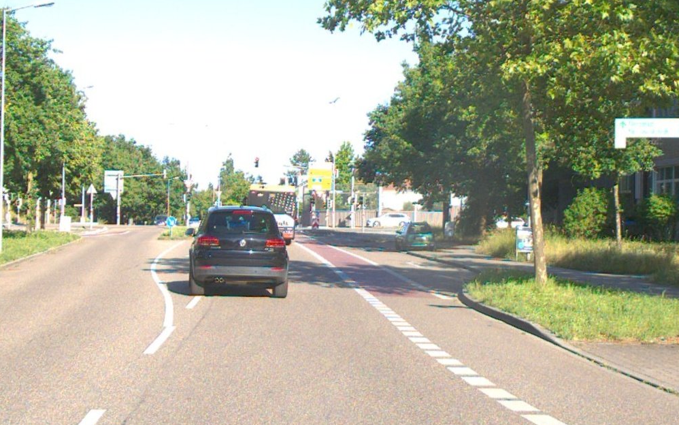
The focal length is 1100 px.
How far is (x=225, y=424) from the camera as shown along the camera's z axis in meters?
8.12

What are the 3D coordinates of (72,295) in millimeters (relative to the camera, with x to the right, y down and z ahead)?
(-5073, 1500, 20740)

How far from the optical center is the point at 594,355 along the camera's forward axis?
13147mm

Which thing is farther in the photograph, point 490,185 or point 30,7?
point 490,185

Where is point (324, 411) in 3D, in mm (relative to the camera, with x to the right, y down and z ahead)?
(-122, 1536, 8881)

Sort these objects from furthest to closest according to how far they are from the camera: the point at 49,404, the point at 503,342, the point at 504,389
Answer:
1. the point at 503,342
2. the point at 504,389
3. the point at 49,404

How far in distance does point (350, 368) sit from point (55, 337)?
434 centimetres

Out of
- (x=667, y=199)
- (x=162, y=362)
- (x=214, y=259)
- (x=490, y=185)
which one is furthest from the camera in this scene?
(x=490, y=185)

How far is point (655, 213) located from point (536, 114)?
25.0 m

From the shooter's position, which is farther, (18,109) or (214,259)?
(18,109)

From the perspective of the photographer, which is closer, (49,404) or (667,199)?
(49,404)

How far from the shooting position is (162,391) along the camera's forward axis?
31.4 ft

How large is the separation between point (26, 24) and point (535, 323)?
36.4 metres

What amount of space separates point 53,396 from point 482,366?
4.83 metres

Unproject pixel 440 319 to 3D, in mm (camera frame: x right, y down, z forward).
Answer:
(1587, 1602, 17281)

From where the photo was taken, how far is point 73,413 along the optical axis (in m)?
8.48

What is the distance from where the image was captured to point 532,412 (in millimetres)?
9239

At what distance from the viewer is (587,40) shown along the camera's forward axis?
57.9 feet

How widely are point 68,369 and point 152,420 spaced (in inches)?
113

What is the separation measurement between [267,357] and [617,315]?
6.54 meters

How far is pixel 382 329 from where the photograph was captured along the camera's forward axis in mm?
15559

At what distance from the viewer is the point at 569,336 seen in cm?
1477

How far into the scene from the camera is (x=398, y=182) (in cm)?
6742
